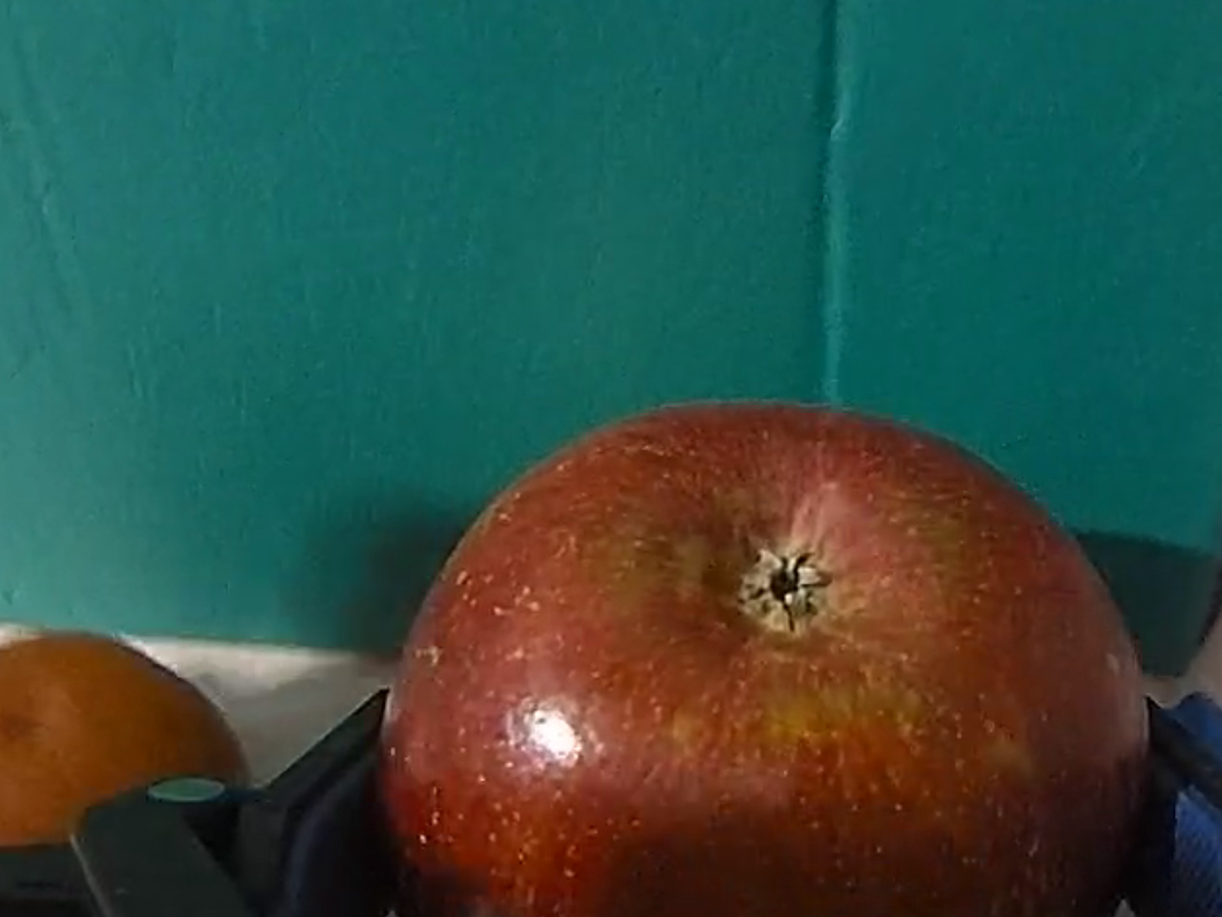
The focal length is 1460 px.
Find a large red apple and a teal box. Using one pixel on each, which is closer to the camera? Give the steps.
Large red apple: pixel (763, 740), depth ≈ 9.4 cm
Teal box: pixel (94, 125), depth ≈ 13.6 cm
Compare the depths: 9.4 < 13.6
Answer: large red apple
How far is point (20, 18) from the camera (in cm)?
12.8
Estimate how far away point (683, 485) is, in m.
0.107
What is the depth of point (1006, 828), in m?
0.096
